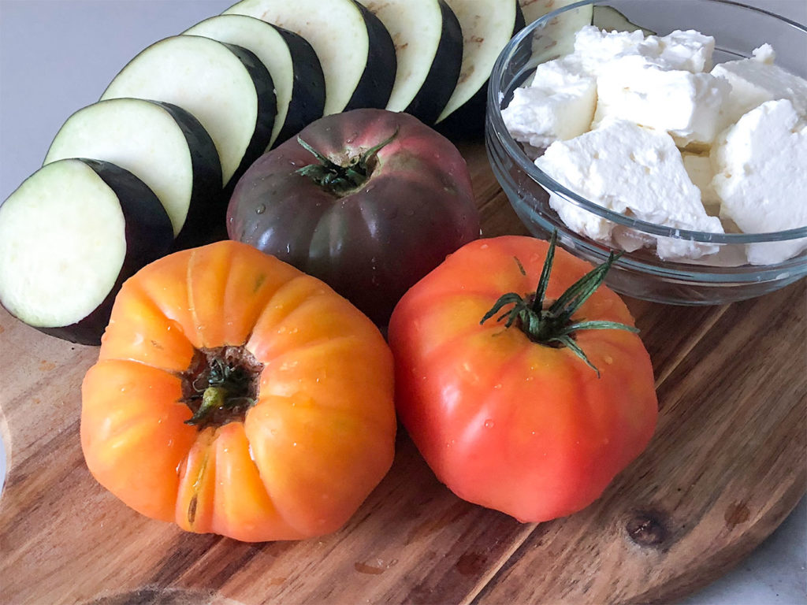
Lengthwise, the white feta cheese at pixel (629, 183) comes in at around 6 centimetres.
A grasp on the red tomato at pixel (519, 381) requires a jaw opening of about 8 centimetres.
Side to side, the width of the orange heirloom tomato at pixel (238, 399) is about 9 centimetres.
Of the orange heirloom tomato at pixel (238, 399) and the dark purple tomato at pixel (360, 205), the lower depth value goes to the orange heirloom tomato.
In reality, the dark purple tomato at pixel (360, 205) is 8 centimetres wide.
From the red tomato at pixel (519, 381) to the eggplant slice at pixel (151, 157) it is 17 centimetres.
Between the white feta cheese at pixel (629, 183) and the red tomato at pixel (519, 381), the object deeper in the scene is the white feta cheese.
